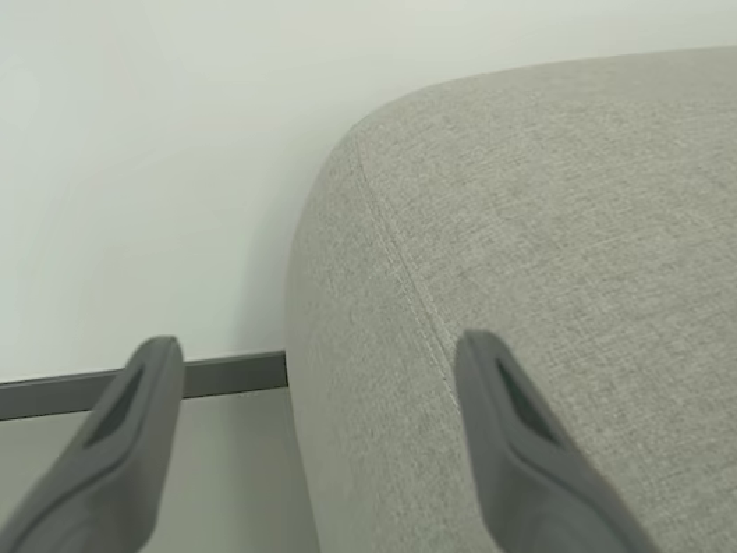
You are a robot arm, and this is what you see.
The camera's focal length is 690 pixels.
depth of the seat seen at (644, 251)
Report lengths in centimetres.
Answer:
24.8 centimetres
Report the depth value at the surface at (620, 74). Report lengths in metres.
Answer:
0.375 metres
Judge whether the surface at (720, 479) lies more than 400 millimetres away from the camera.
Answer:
no
